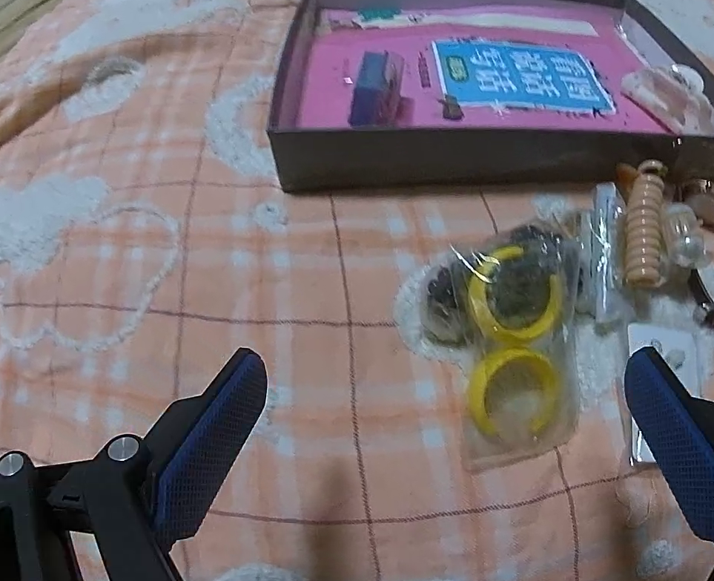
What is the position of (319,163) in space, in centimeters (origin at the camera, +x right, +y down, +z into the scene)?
(-1.9, -6.1, 21.6)

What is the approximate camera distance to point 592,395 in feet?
0.563

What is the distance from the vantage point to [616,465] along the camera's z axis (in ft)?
0.505

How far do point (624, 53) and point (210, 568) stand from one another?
458 mm

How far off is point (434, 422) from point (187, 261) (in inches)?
5.23

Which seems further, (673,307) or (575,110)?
(575,110)

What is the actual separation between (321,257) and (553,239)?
0.344 feet

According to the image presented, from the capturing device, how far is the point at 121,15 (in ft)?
1.282

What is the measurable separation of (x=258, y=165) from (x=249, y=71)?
102 millimetres

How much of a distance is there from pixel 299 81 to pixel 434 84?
0.294 feet

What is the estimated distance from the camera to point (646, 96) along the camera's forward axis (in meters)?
0.250

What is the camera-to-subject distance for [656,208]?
184 millimetres

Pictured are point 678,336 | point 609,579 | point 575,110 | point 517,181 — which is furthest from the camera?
point 575,110

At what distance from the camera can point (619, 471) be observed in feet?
0.499

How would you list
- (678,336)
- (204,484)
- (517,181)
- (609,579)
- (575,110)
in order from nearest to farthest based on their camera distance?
(204,484)
(609,579)
(678,336)
(517,181)
(575,110)

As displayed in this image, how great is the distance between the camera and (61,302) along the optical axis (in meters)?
0.200

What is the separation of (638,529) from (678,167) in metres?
0.203

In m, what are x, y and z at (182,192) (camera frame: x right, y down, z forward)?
(-0.097, -0.050, 0.233)

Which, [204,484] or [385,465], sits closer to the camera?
[204,484]

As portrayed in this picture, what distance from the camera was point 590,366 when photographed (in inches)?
7.04

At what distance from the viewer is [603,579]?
0.138m

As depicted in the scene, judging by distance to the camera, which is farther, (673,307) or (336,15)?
(336,15)

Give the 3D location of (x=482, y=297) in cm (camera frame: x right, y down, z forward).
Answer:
(4.5, 0.3, 16.0)
